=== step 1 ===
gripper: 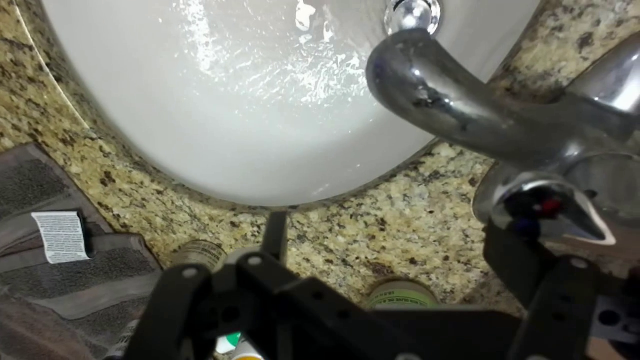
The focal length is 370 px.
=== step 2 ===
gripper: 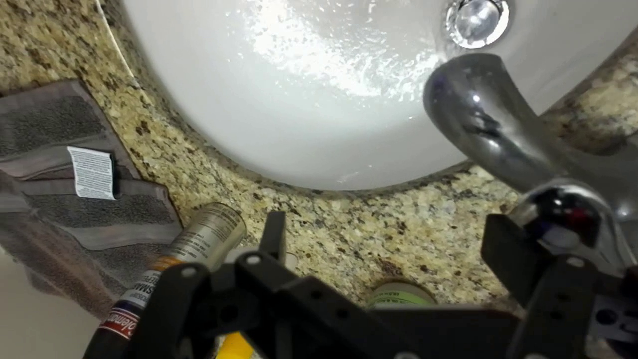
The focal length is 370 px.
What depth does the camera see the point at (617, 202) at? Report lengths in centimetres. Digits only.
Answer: 17.5
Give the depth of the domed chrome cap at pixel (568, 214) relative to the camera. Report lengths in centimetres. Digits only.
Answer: 14.0
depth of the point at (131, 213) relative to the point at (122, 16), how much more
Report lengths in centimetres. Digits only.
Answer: 9.7
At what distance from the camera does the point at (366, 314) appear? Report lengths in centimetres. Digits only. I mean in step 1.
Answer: 8.7
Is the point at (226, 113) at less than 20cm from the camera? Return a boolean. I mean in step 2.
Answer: False
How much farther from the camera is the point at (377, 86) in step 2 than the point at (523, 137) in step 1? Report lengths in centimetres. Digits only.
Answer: 20.3
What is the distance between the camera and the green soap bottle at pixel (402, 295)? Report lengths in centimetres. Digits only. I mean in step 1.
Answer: 31.7
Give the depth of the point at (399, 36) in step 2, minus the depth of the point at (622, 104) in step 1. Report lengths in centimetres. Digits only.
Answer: 15.7
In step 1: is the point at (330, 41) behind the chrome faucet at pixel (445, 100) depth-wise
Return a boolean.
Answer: True
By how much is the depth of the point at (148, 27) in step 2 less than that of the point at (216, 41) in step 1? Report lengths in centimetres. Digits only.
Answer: 4.8
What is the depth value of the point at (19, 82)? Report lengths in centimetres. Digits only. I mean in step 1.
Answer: 30.4
